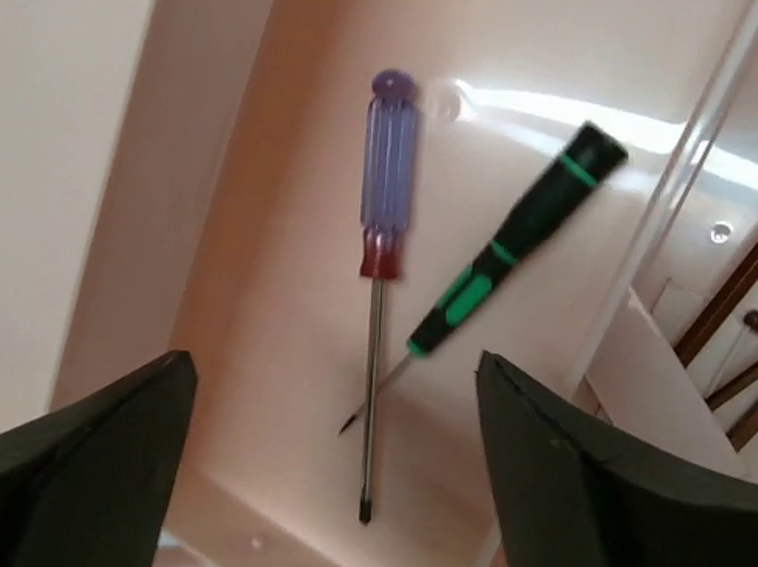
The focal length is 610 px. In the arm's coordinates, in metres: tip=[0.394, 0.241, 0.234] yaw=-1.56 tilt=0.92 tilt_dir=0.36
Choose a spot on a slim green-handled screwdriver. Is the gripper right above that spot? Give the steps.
Slim green-handled screwdriver: pixel (595, 153)
Spot straight below the gripper: (427, 337)
Error right in the image ≈ 0.056 m
Error up in the image ≈ 0.060 m
Image right, in the arm's axes = (cos(yaw), sin(yaw)) = (cos(-1.56), sin(-1.56)) = (0.011, -1.000)
Image up, in the arm's axes = (-sin(yaw), cos(yaw)) = (1.000, 0.011)
Move = error right × image right + error up × image up = 0.056 × (0.011, -1.000) + 0.060 × (1.000, 0.011) = (0.061, -0.055) m
Target = tip + move = (0.394, 0.241) + (0.061, -0.055) = (0.455, 0.186) m
Length of the move = √(0.061² + (-0.055)²) = 0.082 m
Lined up (within 0.02 m)? 0.082 ≥ 0.02, so no
